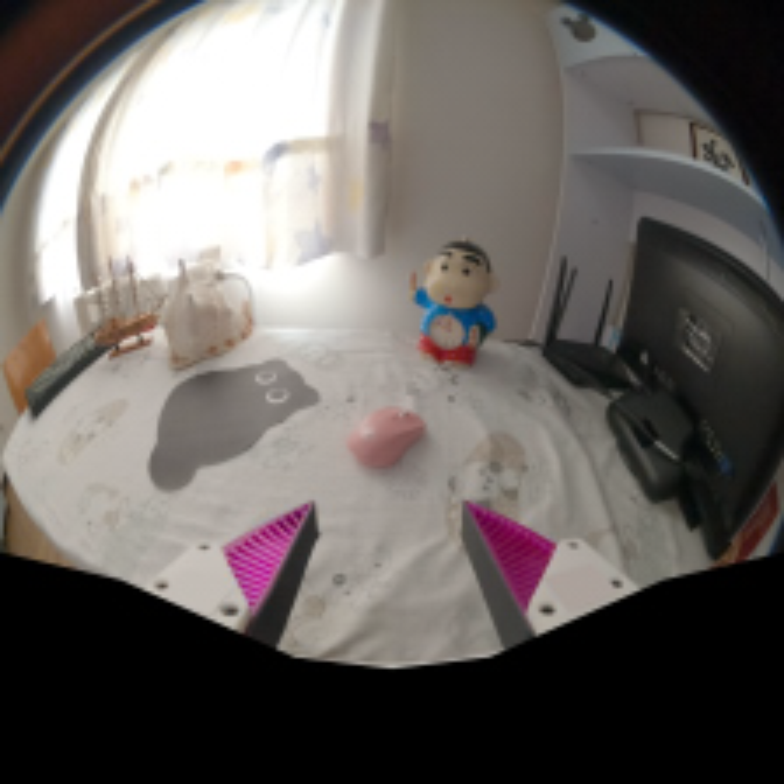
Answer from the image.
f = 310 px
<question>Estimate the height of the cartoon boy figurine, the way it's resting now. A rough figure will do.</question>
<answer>I'd say 208 millimetres.</answer>
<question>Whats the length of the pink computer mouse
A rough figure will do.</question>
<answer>Somewhere around 91 millimetres.</answer>
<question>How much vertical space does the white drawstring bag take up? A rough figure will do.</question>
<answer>It stands 148 millimetres high.</answer>
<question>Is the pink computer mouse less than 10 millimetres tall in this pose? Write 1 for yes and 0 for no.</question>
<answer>0</answer>
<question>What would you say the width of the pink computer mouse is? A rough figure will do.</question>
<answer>I'd estimate 65 millimetres.</answer>
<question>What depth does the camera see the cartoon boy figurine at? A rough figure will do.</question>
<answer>Roughly 509 millimetres from the viewpoint.</answer>
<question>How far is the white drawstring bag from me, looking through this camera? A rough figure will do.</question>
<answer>Somewhere near 472 millimetres.</answer>
